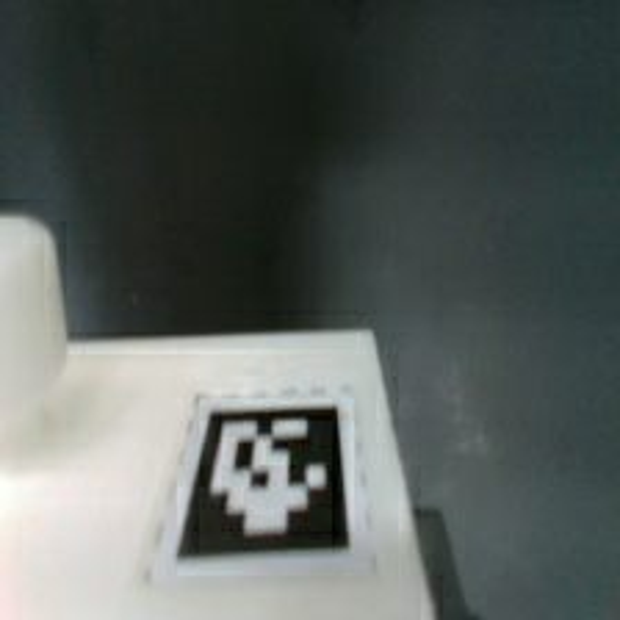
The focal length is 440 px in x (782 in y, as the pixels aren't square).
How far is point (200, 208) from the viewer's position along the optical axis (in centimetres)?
12.3

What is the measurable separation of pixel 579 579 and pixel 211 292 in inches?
5.38

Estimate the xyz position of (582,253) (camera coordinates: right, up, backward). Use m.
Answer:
(0.077, 0.008, -0.126)

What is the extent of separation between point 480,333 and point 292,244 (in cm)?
5.8

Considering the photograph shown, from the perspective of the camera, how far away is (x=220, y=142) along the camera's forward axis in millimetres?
119

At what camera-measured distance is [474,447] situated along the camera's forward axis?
14.0cm

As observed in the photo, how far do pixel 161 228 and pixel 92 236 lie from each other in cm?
2.0

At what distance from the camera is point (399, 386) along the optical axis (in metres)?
0.135

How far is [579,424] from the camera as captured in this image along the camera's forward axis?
138 millimetres

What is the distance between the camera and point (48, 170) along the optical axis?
0.121 m

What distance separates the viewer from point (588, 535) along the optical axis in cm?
14.8

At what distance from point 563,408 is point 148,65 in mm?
134

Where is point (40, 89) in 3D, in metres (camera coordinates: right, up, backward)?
(-0.073, 0.032, -0.117)

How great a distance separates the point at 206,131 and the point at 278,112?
0.020 meters

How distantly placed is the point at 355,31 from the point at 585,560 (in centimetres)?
12.7

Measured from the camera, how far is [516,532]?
0.148 metres

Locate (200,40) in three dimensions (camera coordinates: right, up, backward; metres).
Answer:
(-0.029, 0.039, -0.113)

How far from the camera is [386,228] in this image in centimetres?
12.4
